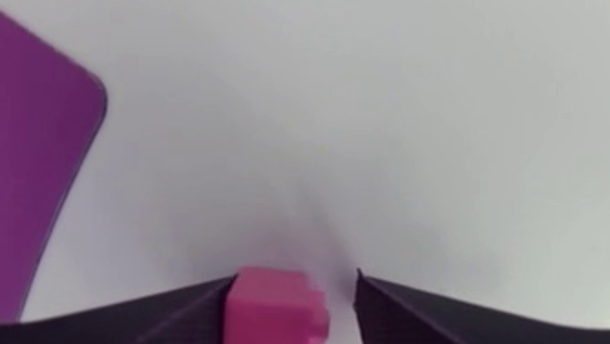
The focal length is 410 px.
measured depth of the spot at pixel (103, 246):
0.126 m
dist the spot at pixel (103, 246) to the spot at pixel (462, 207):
0.115 m
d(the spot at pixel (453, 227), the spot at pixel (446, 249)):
0.007 m
